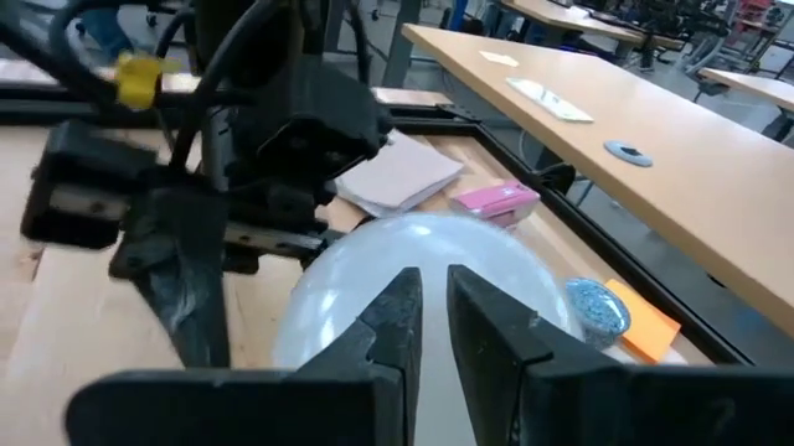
If the gripper pushed the pink stapler at (503, 203) sideways away from itself, which way would the pink stapler at (503, 203) slide, right or left, from the camera's view? right
If you cut out the orange note at (649, 336) and the pink stapler at (503, 203) and pasted them in a row reversing their left-to-right order, which would be leftmost, the orange note at (649, 336) or the pink stapler at (503, 203)? the orange note
If the camera swivels sideways, in which direction, right or left, is the orange note at (649, 336) lost before it is ever centred? left
